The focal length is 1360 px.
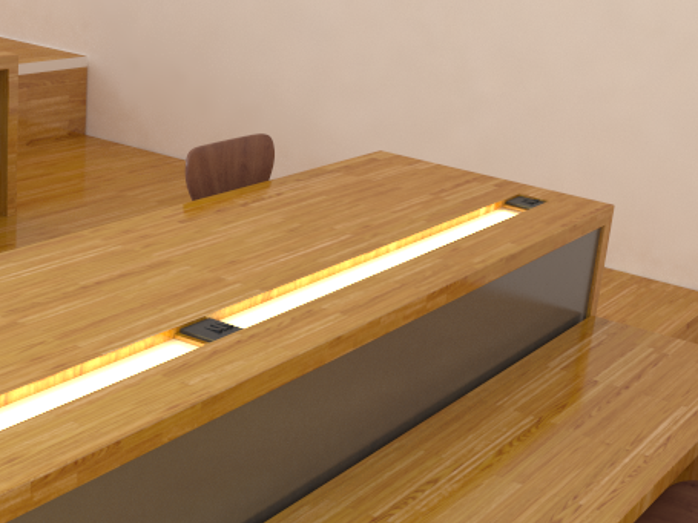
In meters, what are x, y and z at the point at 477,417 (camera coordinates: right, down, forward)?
(0.29, 0.35, 3.04)

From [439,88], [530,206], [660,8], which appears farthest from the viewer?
[439,88]

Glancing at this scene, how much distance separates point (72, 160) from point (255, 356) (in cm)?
389

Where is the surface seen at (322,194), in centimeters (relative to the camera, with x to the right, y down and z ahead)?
(-7, -17, 356)

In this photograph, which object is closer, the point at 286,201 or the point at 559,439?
the point at 559,439

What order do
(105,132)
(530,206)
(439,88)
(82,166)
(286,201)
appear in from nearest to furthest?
(286,201)
(530,206)
(439,88)
(82,166)
(105,132)

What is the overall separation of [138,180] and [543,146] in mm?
1748

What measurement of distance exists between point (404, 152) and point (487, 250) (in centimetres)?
255

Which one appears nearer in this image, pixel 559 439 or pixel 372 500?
pixel 372 500

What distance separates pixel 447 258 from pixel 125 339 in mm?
936

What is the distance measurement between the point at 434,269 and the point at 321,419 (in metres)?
0.56

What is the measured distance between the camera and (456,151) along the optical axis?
18.3 ft

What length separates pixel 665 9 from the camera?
5.02m

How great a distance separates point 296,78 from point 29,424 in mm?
4003

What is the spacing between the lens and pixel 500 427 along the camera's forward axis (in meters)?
3.00

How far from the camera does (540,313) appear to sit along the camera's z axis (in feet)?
11.5

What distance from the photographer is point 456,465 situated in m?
2.79

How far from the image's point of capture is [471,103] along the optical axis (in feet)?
18.1

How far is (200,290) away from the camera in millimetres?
2733

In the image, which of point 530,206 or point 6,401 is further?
point 530,206

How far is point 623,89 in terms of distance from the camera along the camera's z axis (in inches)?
203

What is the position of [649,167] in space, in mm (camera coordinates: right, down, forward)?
(1144, -355, 5172)

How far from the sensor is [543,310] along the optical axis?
3525 millimetres
